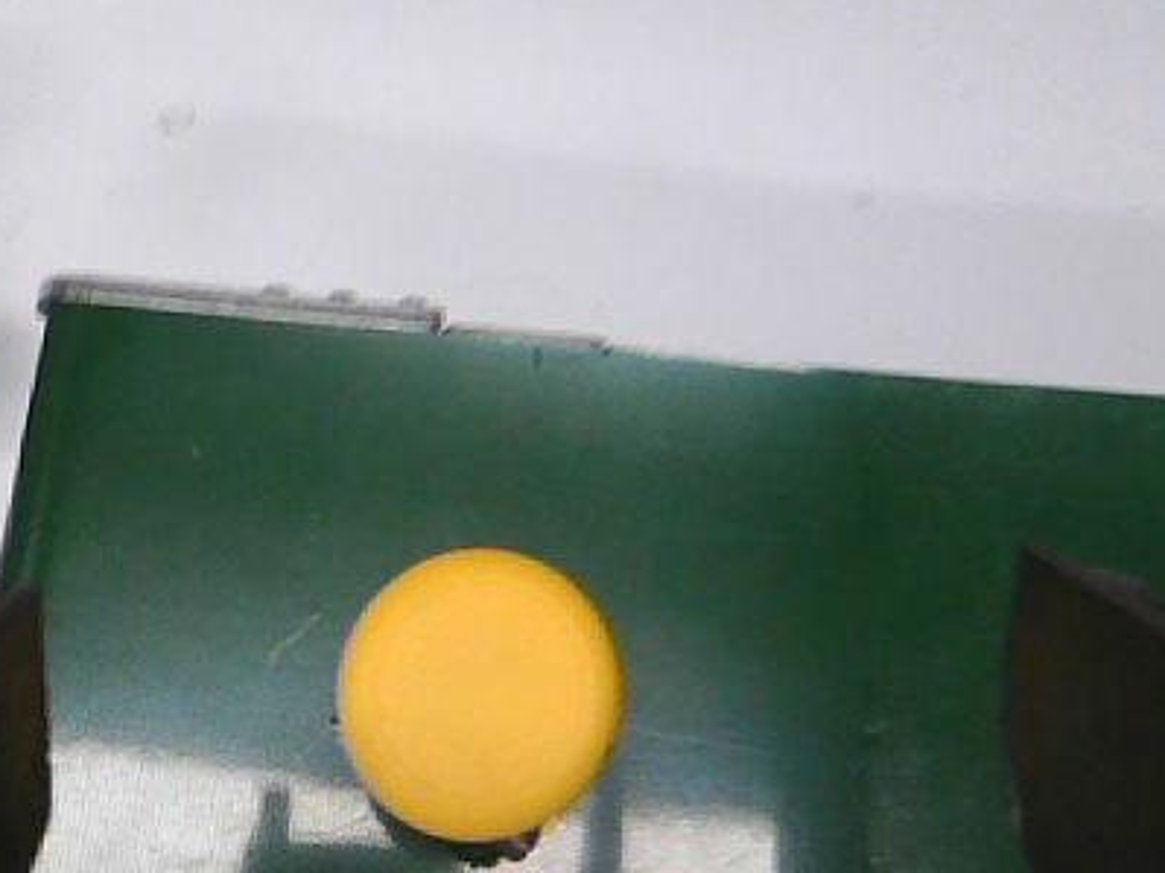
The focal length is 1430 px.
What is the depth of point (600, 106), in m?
0.376
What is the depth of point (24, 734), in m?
0.099
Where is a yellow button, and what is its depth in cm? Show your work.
Pixel: (477, 675)
Endpoints: (340, 694), (620, 694)
Size in pixels = 620 − 340 = 280 px
Actual size ≈ 3.8 cm
Distance = focal length × actual size ÷ size in pixels = 1430 × 3.8 ÷ 280 = 19.4 cm
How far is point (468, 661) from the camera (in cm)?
19.2
